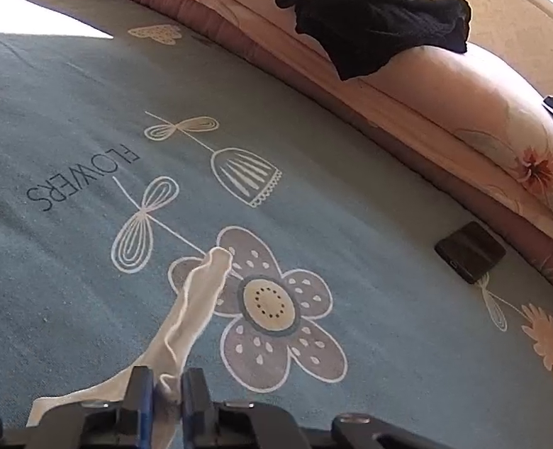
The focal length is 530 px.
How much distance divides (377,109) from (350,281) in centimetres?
38.9

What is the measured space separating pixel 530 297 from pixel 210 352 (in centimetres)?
56.8

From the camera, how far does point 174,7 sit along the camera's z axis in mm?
897

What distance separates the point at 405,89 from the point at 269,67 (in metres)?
0.23

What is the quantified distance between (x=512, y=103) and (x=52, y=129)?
0.69 meters

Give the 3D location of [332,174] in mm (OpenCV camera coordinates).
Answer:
(77, -67, 713)

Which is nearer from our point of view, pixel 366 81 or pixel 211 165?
pixel 211 165

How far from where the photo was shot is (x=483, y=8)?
2.09m

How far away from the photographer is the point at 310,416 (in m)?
0.40

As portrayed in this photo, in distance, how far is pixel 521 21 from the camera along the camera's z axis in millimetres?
2049

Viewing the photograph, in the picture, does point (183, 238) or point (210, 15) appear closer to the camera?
point (183, 238)

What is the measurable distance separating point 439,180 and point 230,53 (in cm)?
41.5

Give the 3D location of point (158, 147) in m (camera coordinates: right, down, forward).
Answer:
(-0.128, -0.085, 0.568)

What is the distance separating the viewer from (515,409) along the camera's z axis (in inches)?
20.85

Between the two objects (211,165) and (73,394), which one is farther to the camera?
(211,165)

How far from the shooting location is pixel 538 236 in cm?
81.9

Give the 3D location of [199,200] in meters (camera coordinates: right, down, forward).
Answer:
(-0.077, -0.025, 0.531)

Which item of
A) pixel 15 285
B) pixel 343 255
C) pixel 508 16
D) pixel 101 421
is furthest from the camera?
pixel 508 16

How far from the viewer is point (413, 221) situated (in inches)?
28.72

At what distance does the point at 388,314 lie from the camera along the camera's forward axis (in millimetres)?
543

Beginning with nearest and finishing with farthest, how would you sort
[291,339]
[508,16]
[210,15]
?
[291,339], [210,15], [508,16]

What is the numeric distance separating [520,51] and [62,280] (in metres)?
2.29

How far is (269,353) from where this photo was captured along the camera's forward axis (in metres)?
0.43
